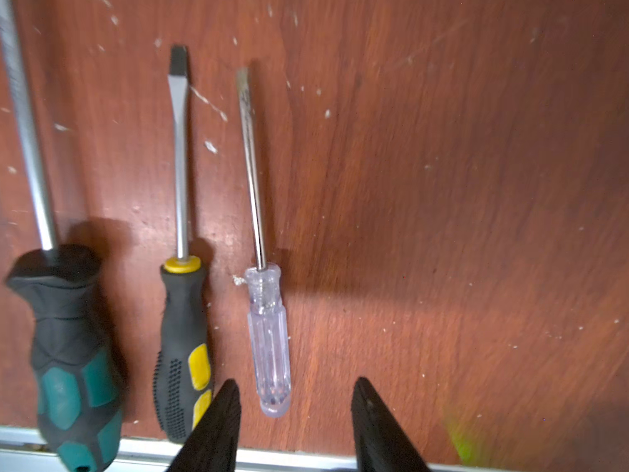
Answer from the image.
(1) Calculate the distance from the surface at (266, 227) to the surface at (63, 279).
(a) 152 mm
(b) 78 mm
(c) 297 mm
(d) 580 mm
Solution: b
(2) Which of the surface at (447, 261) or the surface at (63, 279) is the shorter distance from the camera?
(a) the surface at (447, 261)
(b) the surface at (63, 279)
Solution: b
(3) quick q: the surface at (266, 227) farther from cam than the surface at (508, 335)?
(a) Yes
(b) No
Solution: b
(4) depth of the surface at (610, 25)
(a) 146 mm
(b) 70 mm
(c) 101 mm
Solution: c
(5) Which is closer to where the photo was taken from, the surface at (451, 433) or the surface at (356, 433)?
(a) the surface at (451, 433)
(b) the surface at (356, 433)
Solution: b
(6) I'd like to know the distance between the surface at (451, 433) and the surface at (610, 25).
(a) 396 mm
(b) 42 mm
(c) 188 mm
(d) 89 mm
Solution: c
